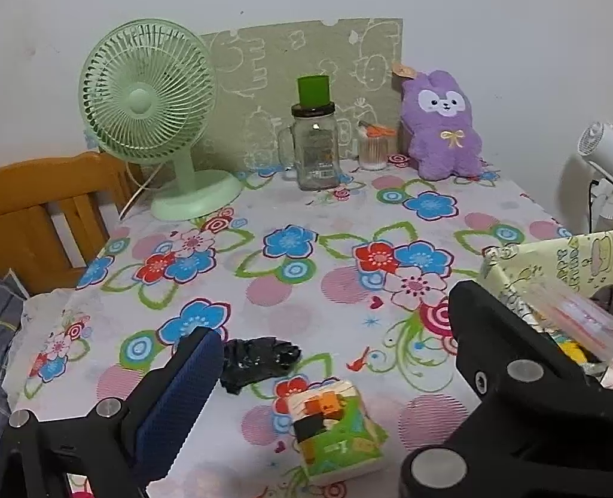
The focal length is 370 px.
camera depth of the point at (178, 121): 47.3 centimeters
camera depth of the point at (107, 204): 75.7 centimeters
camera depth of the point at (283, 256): 46.6 centimeters
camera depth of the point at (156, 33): 39.9 centimeters
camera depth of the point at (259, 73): 63.9 centimeters
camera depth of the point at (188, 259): 48.7 centimeters
